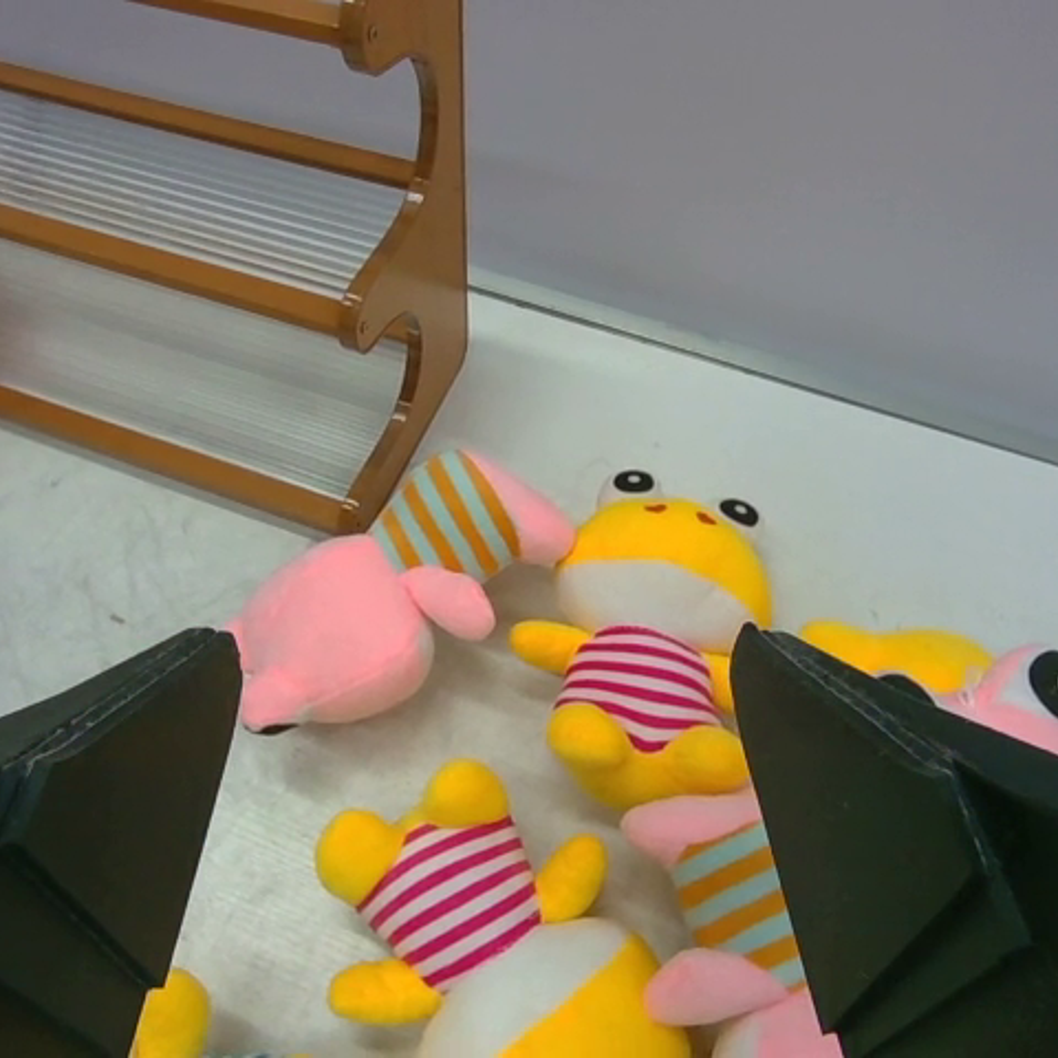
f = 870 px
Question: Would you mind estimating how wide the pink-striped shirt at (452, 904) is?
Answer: around 73 mm

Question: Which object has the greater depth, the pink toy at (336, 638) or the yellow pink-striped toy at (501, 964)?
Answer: the pink toy

